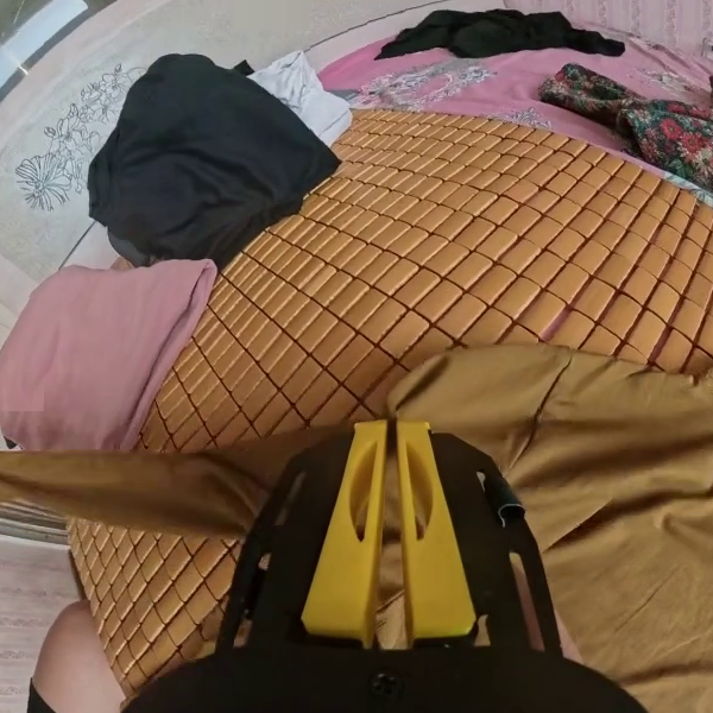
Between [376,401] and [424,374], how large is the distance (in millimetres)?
46

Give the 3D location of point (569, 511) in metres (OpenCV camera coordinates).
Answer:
(0.132, 0.091, 0.163)

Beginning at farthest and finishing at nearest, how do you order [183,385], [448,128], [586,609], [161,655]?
[448,128] > [183,385] > [161,655] > [586,609]

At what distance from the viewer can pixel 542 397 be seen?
0.20 metres

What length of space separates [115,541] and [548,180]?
0.68m

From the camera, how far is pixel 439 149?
0.43 meters

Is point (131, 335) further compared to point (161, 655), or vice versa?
point (131, 335)

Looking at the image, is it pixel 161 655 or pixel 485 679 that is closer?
pixel 485 679

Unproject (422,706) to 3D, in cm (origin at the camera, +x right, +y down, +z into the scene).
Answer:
(0.9, 5.1, 3.1)

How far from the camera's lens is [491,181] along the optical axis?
35.1 cm

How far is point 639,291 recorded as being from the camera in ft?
0.72

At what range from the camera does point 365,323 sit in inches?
12.06

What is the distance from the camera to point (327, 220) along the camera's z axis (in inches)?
16.64

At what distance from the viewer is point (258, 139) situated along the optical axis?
0.46 meters

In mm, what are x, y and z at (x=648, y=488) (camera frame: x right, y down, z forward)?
(181, 74, 145)

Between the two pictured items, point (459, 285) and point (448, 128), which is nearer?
point (459, 285)

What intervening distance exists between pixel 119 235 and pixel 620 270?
0.76 meters

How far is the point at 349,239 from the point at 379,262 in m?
0.06

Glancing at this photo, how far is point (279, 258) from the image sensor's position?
42.5 cm

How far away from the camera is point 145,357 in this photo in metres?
0.41

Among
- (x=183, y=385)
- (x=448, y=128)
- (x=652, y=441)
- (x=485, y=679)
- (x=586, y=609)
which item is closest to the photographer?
(x=485, y=679)

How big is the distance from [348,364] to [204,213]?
382 mm

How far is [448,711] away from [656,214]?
430 millimetres
